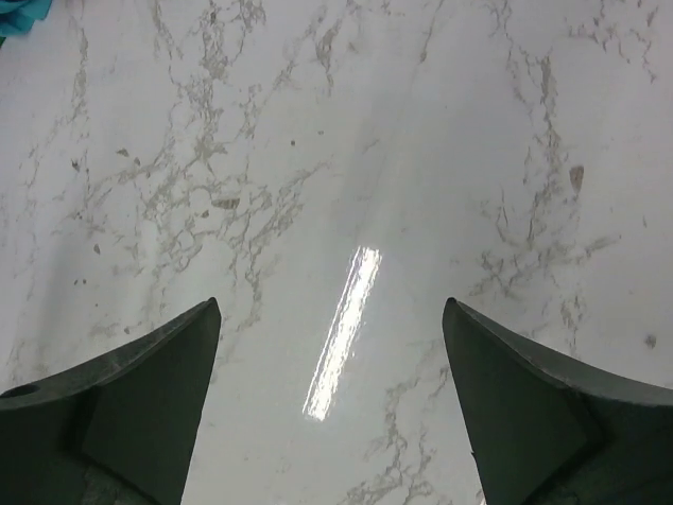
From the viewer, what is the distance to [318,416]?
284 millimetres

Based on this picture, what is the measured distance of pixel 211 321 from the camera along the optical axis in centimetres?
14.1

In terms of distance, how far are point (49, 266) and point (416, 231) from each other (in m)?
0.36

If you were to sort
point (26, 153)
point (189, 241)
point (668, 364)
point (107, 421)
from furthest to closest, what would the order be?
point (26, 153), point (189, 241), point (668, 364), point (107, 421)

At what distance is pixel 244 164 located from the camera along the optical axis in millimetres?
319

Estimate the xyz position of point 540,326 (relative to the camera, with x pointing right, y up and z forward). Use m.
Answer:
(0.116, -0.042, 0.235)

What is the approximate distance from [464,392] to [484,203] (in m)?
0.15

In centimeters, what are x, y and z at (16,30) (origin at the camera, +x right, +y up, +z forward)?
(-33.3, 23.2, 43.0)

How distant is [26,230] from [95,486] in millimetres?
446

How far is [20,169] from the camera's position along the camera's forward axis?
42.8 centimetres

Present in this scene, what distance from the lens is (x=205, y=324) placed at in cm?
13.4

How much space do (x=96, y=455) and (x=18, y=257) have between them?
45.1cm

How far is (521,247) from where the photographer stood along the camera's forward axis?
241mm

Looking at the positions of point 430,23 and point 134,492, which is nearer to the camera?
point 134,492

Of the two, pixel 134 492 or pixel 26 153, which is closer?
pixel 134 492

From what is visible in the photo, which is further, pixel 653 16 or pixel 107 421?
pixel 653 16

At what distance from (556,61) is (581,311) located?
0.14 meters

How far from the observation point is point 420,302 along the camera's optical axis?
0.858 ft

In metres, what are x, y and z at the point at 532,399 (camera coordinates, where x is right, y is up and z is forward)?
(0.040, -0.030, 0.084)

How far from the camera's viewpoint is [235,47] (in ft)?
1.08

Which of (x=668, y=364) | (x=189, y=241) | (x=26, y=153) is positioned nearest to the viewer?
(x=668, y=364)

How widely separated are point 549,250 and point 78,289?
0.39 metres

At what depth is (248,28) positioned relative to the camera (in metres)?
0.32
